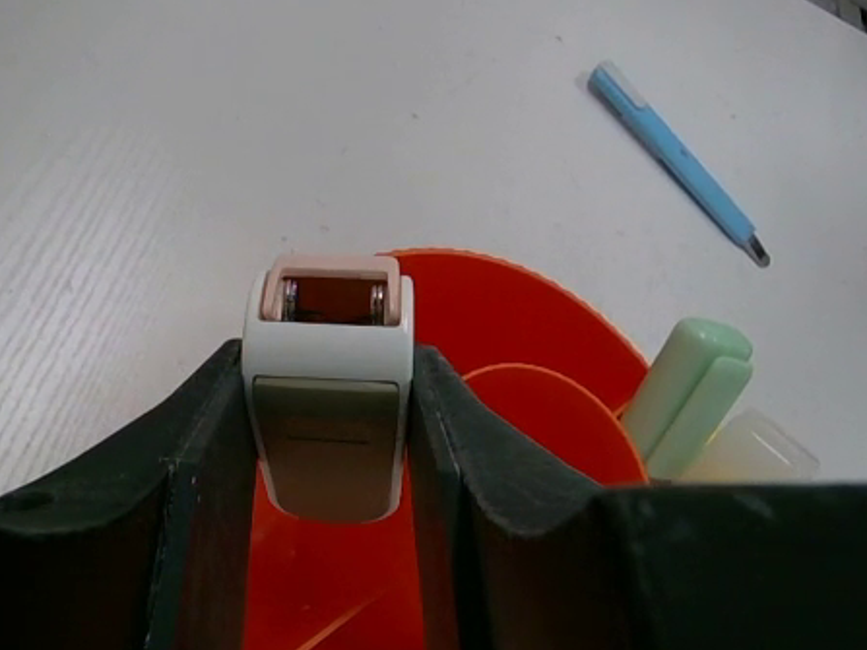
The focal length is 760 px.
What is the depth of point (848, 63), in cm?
54.1
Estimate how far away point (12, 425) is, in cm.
24.8
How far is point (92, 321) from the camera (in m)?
0.273
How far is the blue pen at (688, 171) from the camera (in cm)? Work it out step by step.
Actual size ≈ 14.1 cm
Endpoints: (593, 69), (768, 258)
Size in pixels = √((768 − 593)² + (258 − 69)²) = 258 px
Distance from the camera = focal length × actual size ÷ size in pixels = 760 × 14.1 ÷ 258 = 41.5 cm
